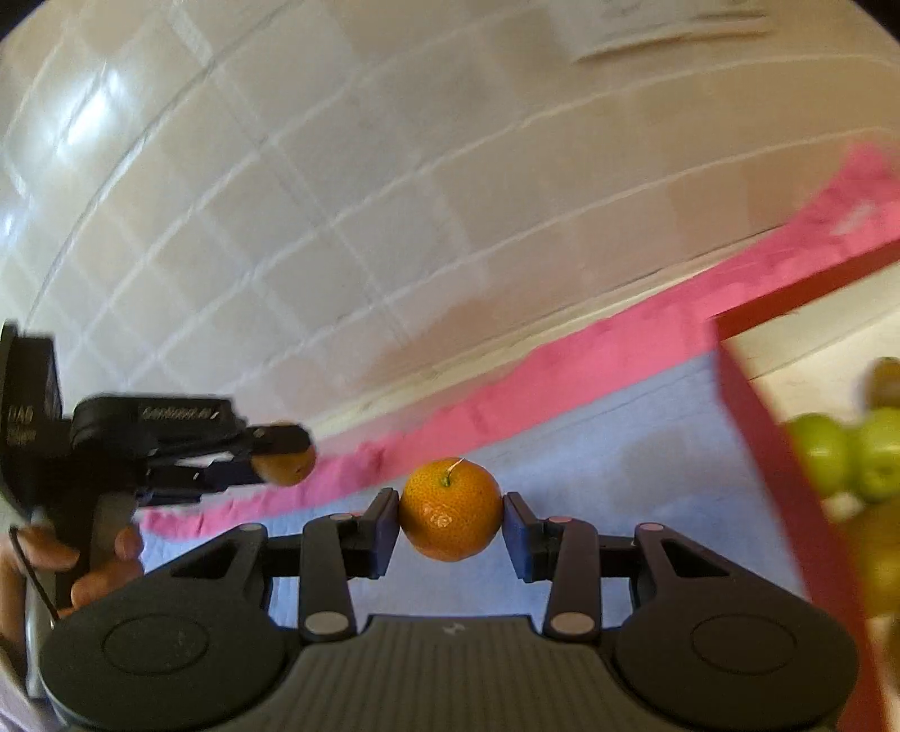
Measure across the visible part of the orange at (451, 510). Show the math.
Real size ≈ 3.3 cm
Endpoints: (451, 459), (451, 562)
Size in pixels = 562 - 459 = 103 px
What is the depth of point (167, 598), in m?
0.051
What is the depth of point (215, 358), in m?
0.328
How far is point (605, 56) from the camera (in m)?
0.186
